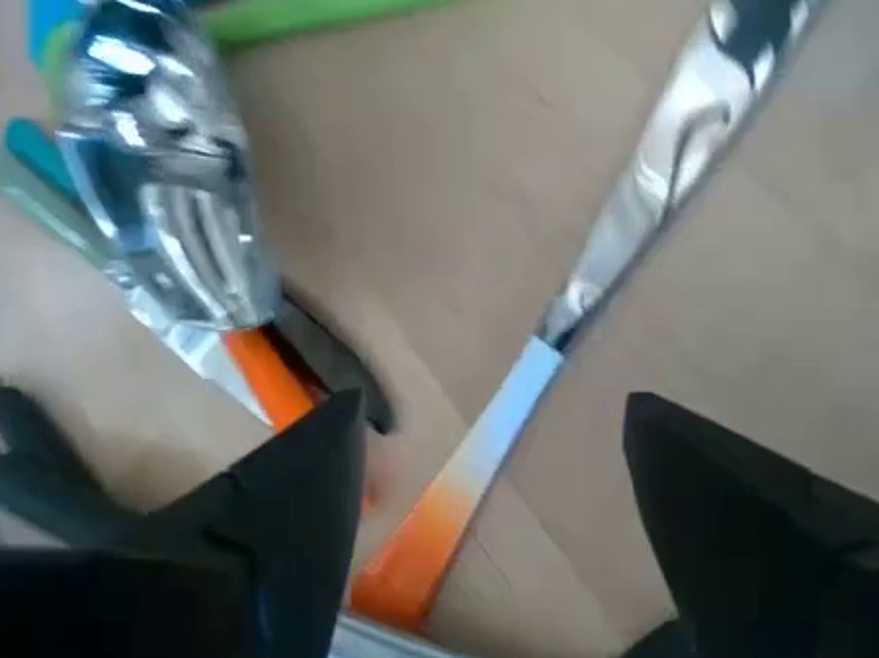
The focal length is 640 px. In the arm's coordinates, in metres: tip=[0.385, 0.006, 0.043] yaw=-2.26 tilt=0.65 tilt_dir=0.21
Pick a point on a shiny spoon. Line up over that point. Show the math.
Shiny spoon: at (172, 102)
Where the gripper would land: (598, 393)
Offset right in the image ≈ -0.113 m
Offset up in the image ≈ 0.081 m
Image right, in the arm's axes = (cos(yaw), sin(yaw)) = (cos(-2.26), sin(-2.26)) = (-0.636, -0.772)
Image up, in the arm's axes = (-sin(yaw), cos(yaw)) = (0.772, -0.636)
Move = offset right * image right + offset up * image up = -0.113 * (-0.636, -0.772) + 0.081 * (0.772, -0.636) = (0.134, 0.036) m
Goal = tip + move = (0.385, 0.006) + (0.134, 0.036) = (0.519, 0.042) m
Distance to move = sqrt(0.134^2 + 0.036^2) = 0.139 m
Lined up before moving (within 0.02 m)? 0.139 >= 0.02, so no
